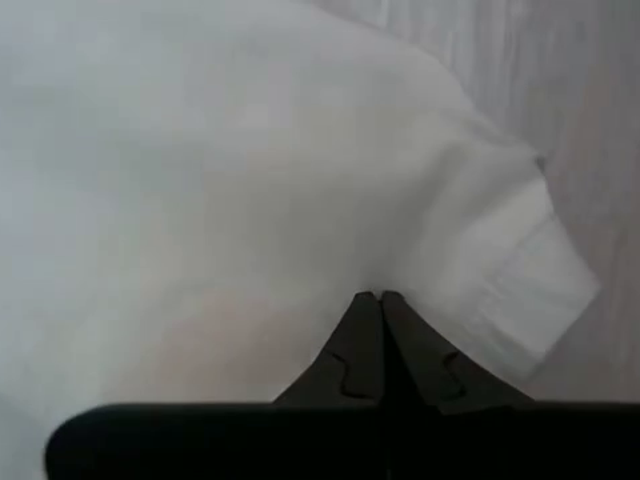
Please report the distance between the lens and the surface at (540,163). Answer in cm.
The depth is 11.8 cm.
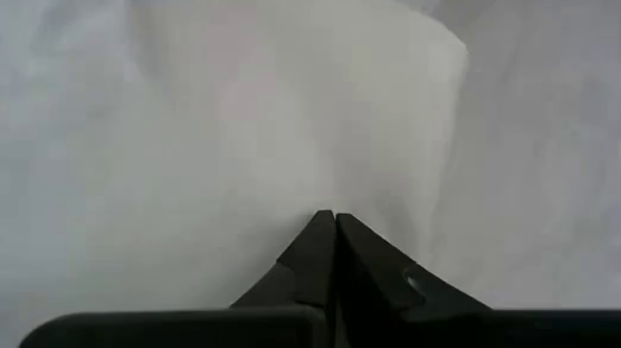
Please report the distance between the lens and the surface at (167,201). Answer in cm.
The depth is 10.6 cm.
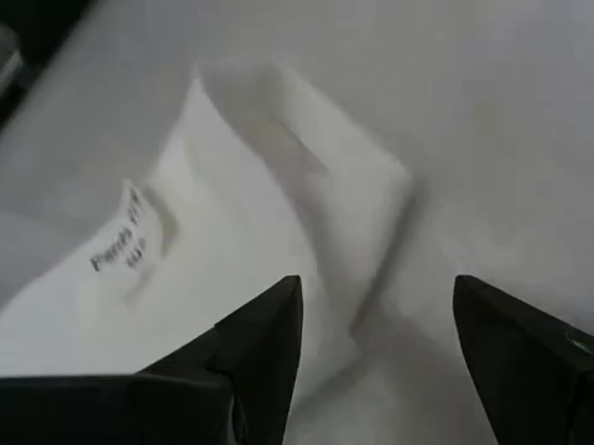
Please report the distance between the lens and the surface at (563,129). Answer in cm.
The depth is 11.1 cm.
